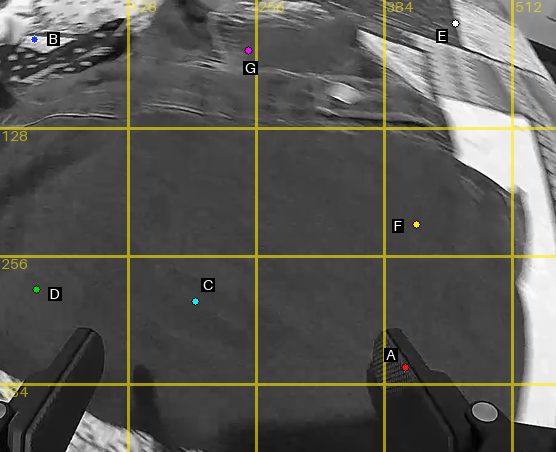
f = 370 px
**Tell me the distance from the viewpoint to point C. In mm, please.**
167 mm

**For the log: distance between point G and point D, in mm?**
213 mm

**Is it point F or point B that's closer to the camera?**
Point F

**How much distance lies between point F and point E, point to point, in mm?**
378 mm

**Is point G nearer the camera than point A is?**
No

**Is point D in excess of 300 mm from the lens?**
No

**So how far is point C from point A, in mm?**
105 mm

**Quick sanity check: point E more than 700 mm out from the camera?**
No

